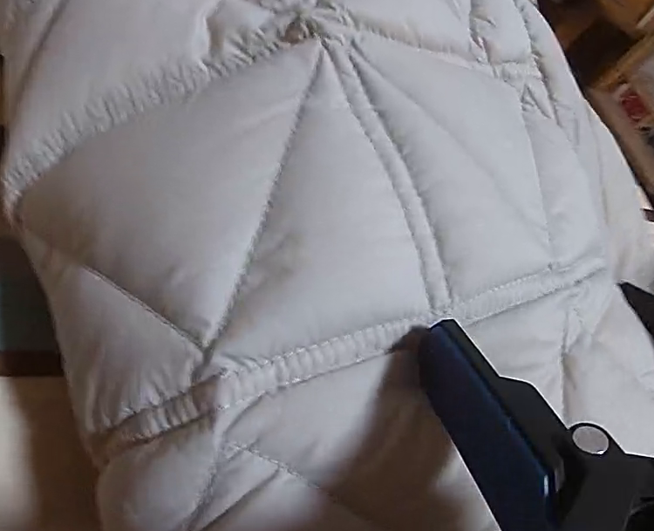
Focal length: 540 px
For my depth test, please say which of the spot at pixel (538, 418) and the spot at pixel (459, 72) is the farther object.
The spot at pixel (459, 72)

Guess how far the spot at pixel (331, 212) is from the lens.
0.116 m

Which one is closer up, the spot at pixel (579, 365) or the spot at pixel (163, 484)?
The spot at pixel (163, 484)

So how far away from us is the spot at pixel (541, 309) in this picture?
0.135 m

What's the depth to the spot at pixel (32, 412)?
0.140 m

If you stretched a string from the spot at pixel (331, 212) straight to the spot at pixel (459, 72), how long would it be?
0.070 m

